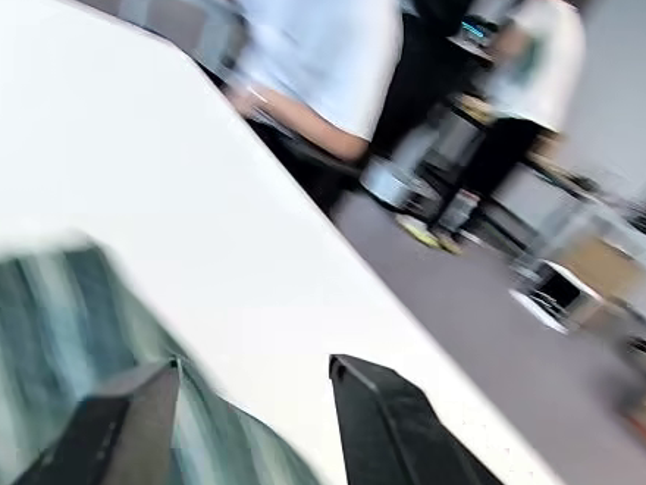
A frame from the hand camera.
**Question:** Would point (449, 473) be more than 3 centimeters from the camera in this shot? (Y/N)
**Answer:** Y.

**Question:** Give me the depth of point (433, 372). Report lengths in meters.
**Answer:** Depth: 0.361 meters.

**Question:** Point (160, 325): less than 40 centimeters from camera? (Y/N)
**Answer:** Y.

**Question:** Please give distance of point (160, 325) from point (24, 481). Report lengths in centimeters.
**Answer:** Best guess: 20.2 centimeters.

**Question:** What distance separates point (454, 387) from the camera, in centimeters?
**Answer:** About 35.8 centimeters.

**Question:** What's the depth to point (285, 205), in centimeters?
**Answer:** Roughly 47.0 centimeters from the viewpoint.

